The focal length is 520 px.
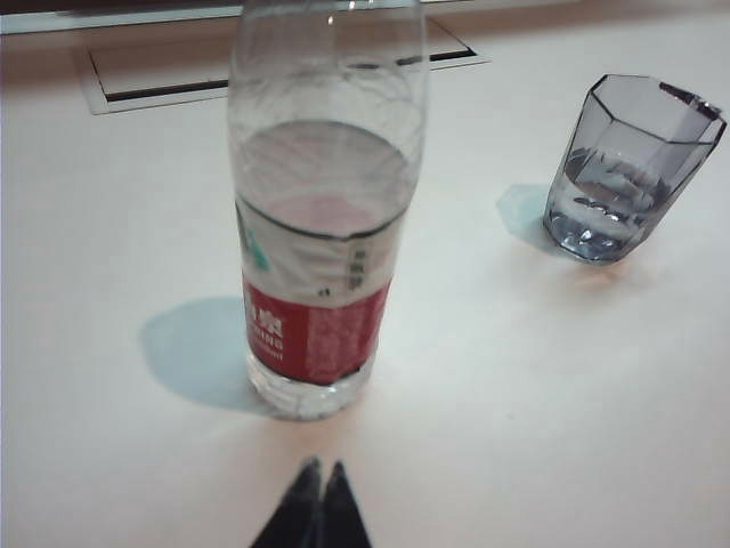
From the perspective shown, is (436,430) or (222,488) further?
(436,430)

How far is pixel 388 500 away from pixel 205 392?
10.3cm

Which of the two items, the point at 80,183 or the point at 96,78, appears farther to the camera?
the point at 96,78

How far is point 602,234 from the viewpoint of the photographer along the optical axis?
13.45 inches

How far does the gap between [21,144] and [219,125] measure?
139 millimetres

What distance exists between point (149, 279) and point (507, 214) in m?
0.25

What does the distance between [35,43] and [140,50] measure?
9.1 cm

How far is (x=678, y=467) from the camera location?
263 mm

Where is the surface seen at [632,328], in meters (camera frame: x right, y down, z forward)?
(0.161, 0.033, 0.324)

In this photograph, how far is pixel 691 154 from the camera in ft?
0.94

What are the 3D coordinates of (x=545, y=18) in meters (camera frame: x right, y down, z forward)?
(0.220, -0.330, 0.670)

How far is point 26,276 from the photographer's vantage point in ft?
0.96

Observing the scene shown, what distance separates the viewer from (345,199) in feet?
0.50

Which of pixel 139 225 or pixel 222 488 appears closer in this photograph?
pixel 222 488

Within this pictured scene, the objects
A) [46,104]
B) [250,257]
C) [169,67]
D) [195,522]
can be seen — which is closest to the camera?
[250,257]

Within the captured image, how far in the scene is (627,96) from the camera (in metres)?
0.34

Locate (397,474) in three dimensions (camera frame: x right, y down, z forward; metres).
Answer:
(0.011, 0.093, 0.242)

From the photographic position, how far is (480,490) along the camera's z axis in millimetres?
242

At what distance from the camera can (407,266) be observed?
0.34m

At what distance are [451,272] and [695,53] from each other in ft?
1.83

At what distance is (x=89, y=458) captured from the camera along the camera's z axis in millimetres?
229

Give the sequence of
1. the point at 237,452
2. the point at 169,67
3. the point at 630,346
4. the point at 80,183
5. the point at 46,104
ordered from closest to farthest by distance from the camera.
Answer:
the point at 237,452 → the point at 630,346 → the point at 80,183 → the point at 46,104 → the point at 169,67

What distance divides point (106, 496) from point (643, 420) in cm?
26.5
